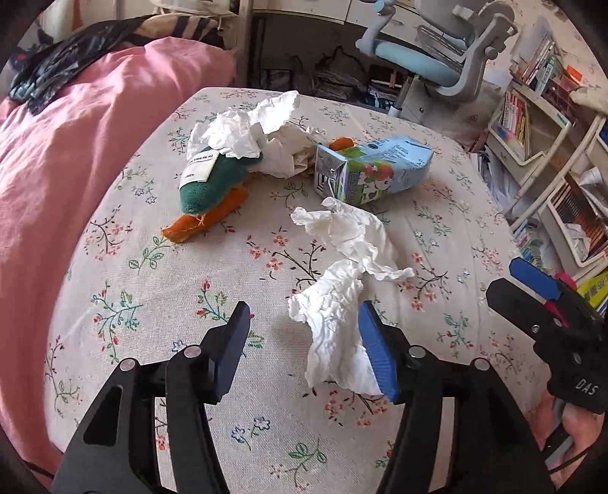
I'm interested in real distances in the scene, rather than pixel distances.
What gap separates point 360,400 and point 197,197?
160mm

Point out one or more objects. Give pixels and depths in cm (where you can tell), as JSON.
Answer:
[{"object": "blue milk carton", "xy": [380, 170], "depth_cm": 17.0}, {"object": "pink duvet", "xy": [57, 189]}, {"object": "crumpled white tissue", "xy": [334, 342], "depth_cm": 12.2}, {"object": "floral bedsheet", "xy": [228, 266], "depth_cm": 15.4}, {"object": "black plastic bag", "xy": [49, 72]}]

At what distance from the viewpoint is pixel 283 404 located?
0.111 meters

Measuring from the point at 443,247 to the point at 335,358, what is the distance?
157 mm

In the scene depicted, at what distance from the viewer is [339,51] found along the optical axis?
3.594 ft

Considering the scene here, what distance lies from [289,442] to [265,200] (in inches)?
7.03

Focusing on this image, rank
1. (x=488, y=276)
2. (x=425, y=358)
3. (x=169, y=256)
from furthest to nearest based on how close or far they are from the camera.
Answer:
(x=488, y=276) > (x=169, y=256) > (x=425, y=358)

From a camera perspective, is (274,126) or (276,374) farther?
(274,126)

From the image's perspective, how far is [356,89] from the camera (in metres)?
1.186

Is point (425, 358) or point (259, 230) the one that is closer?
point (425, 358)

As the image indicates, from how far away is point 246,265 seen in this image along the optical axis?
157 mm

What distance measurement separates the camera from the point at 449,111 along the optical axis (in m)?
0.709

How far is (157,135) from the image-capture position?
0.715ft

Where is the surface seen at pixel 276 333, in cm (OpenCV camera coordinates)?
(-1.6, 5.2, 13.5)

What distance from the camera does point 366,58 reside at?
1.177m

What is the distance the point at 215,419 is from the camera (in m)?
0.098

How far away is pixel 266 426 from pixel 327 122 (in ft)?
1.103

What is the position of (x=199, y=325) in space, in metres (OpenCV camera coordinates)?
(-0.063, 0.048, 0.127)
